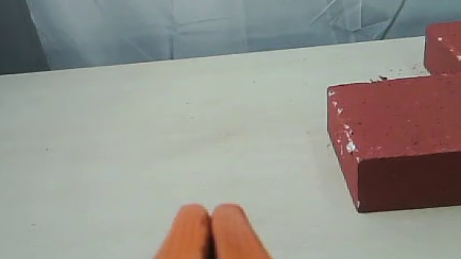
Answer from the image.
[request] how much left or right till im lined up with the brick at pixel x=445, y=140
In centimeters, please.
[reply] 17.3 centimeters to the right
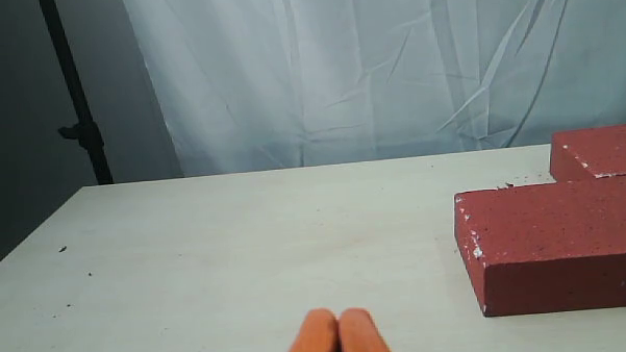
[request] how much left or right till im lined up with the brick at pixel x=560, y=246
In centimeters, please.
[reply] 16.9 centimeters to the right
